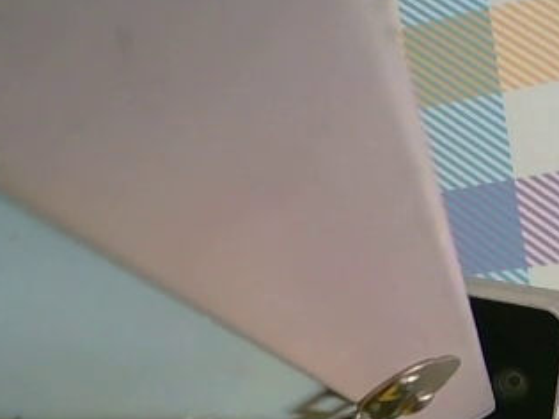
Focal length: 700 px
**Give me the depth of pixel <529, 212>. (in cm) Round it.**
69

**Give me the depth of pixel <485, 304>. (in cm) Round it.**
18

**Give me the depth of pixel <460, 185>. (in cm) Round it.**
71

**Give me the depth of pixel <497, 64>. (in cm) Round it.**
72

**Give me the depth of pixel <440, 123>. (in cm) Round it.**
73

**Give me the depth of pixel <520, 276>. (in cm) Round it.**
68

